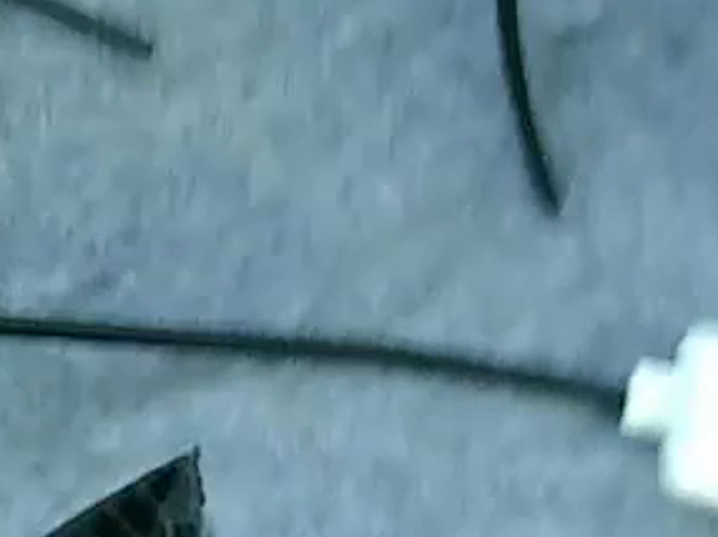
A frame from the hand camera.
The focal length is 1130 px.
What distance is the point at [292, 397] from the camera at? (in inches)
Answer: 8.6
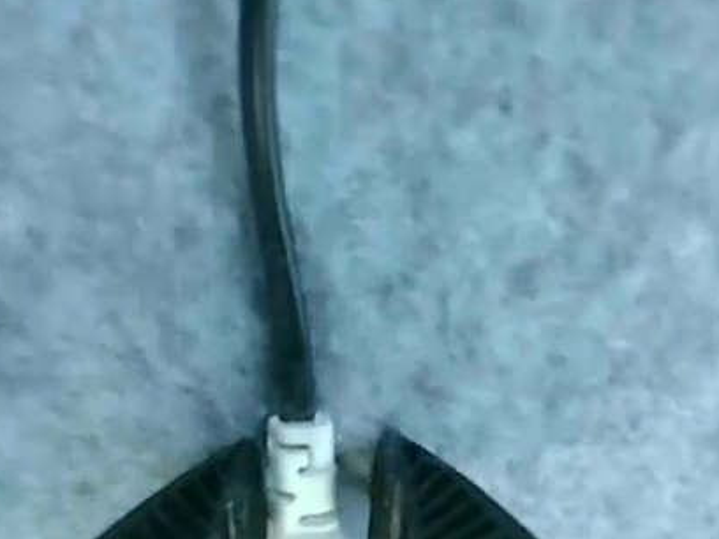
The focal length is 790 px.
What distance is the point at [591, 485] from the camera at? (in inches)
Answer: 5.2
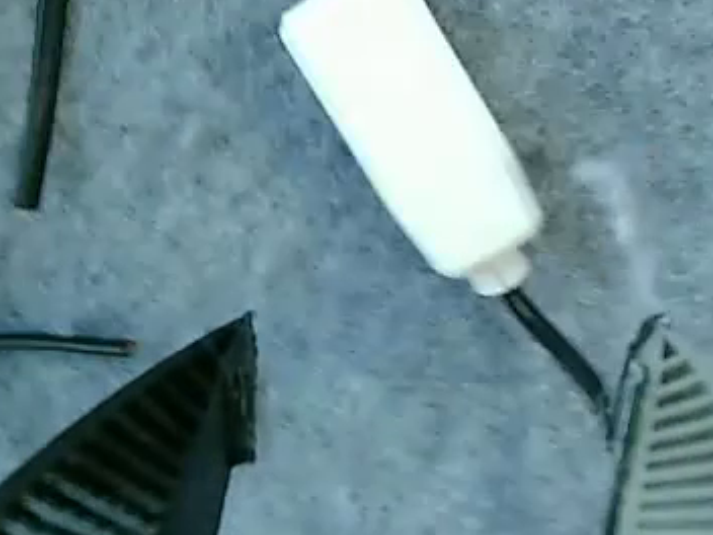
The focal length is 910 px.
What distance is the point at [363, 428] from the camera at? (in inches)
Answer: 7.6
